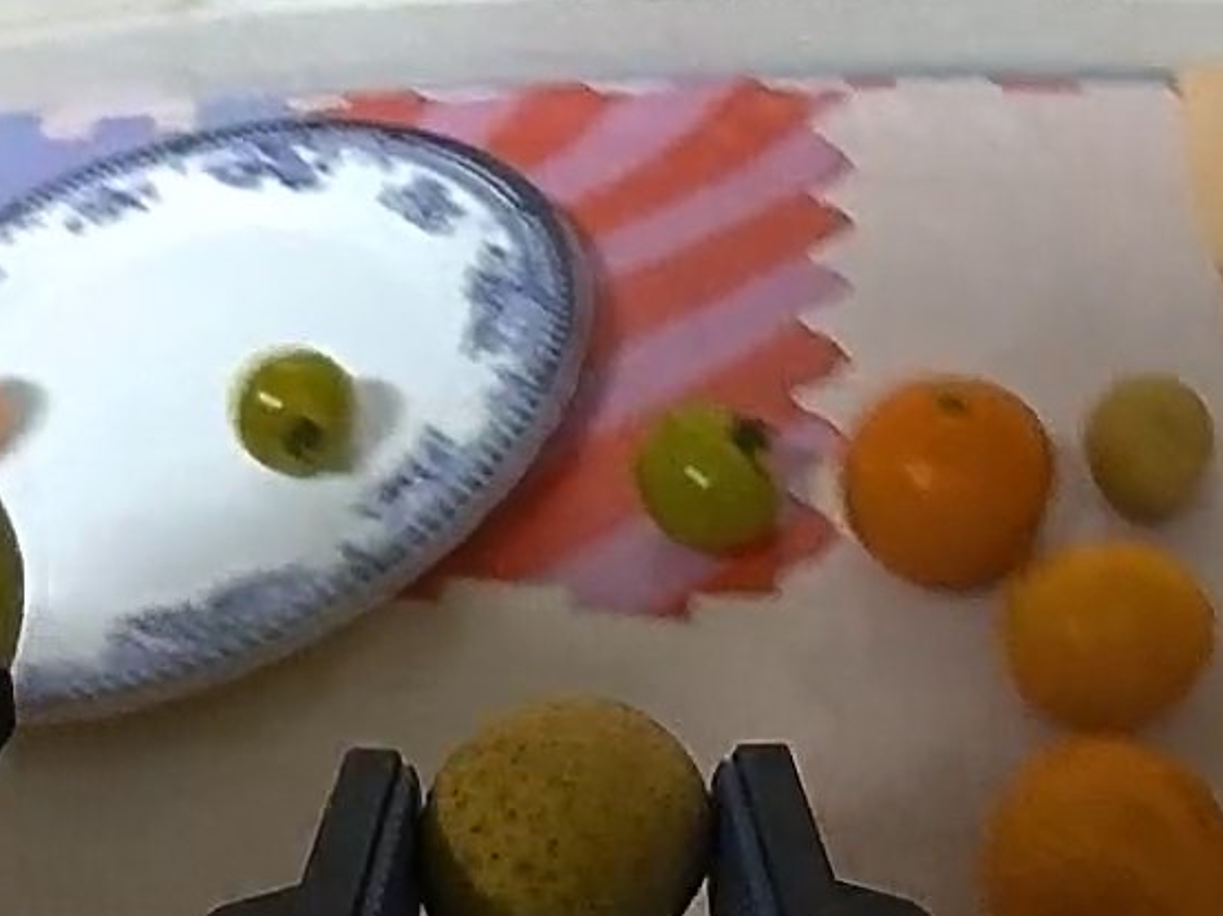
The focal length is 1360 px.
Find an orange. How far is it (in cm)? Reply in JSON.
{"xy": [1113, 868], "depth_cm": 17.2}
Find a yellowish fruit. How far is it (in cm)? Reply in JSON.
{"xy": [561, 828], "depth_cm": 10.6}
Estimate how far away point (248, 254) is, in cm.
37.2
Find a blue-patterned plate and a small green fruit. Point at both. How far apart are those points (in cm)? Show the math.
Blue-patterned plate: at (120, 301), depth: about 36.5 cm
Small green fruit: at (709, 469), depth: about 25.8 cm
Difference in the image plane: about 15.7 cm
Depth difference = 36.5 - 25.8 = 10.7 cm
Straight-line distance = sqrt(difference in the image plane^2 + depth difference^2) = sqrt(15.7^2 + 10.7^2) = 19.0 cm
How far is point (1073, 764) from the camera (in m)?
0.185
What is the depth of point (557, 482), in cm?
29.3
